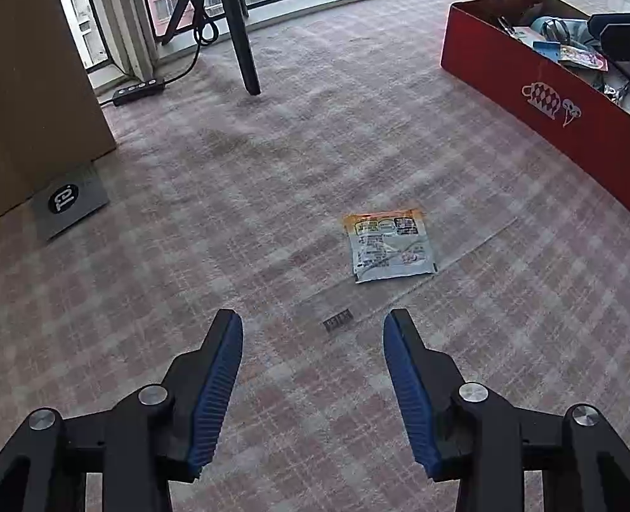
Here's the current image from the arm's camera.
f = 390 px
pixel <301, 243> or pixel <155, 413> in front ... pixel <155, 413>
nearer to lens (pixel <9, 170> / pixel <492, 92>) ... pixel <9, 170>
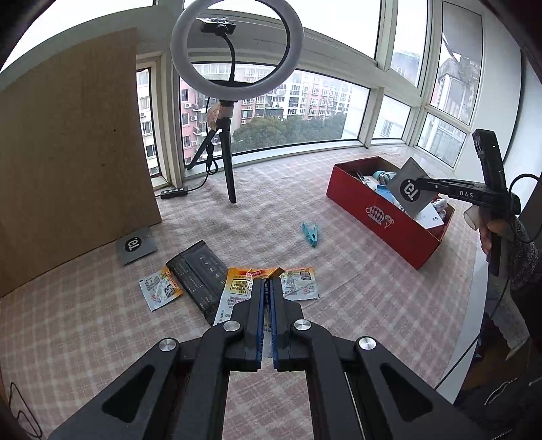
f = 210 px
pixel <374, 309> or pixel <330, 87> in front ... pixel <374, 309>
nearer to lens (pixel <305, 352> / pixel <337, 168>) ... pixel <305, 352>
